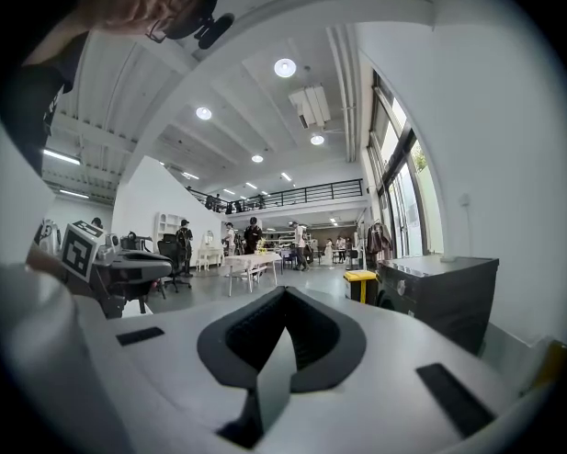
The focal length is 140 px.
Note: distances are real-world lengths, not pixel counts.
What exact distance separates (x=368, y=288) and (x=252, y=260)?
5.888ft

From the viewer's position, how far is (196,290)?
2488mm

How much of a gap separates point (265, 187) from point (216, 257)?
3.977 metres

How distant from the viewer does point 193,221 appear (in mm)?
4862

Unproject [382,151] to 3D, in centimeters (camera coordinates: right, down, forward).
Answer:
(292.0, -220.4, 318.9)

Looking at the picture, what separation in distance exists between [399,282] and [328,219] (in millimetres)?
6001

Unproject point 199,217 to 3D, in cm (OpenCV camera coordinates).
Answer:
(-346.1, -36.9, 524.7)

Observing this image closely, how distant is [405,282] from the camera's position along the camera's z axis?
444 millimetres

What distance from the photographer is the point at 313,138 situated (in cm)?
473.9

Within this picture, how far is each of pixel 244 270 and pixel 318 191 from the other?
194.00 inches

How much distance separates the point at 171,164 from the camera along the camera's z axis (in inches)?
217.78

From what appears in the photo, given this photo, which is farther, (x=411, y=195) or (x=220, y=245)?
(x=220, y=245)

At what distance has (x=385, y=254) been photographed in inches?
144.45

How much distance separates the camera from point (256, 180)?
6676 millimetres

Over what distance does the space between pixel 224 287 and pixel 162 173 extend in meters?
4.609

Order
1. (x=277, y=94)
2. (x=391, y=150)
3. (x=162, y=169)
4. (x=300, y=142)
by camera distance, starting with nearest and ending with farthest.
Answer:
(x=391, y=150) < (x=277, y=94) < (x=162, y=169) < (x=300, y=142)

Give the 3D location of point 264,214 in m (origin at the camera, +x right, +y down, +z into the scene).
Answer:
(-0.926, -0.595, 6.573)

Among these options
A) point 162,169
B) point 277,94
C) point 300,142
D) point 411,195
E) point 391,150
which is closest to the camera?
point 411,195

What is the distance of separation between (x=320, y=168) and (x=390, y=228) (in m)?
4.211

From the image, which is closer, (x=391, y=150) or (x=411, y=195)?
(x=411, y=195)

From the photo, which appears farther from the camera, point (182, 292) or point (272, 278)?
point (272, 278)

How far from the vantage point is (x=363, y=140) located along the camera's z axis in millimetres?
4141

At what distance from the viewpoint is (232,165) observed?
676.8 cm
